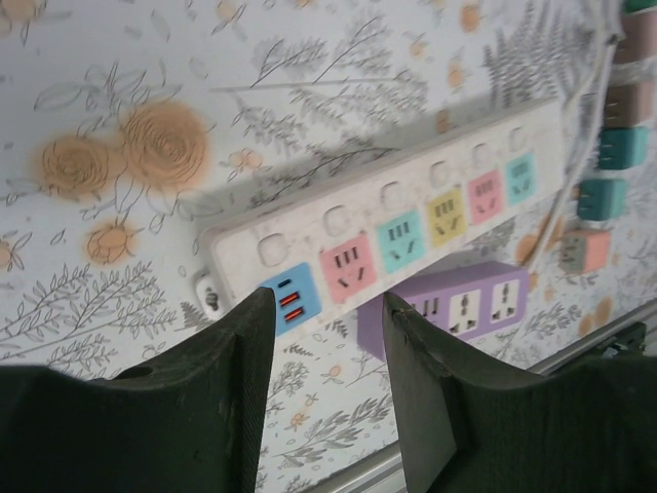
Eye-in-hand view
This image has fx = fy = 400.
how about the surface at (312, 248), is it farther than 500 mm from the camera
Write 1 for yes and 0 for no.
0
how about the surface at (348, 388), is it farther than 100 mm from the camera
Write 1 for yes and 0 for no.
1
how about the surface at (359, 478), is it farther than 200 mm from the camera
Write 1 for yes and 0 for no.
1
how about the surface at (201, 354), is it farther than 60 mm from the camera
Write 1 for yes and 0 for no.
1
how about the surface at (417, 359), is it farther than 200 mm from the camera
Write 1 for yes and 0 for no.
0
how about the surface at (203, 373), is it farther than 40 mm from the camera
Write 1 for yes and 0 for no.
1
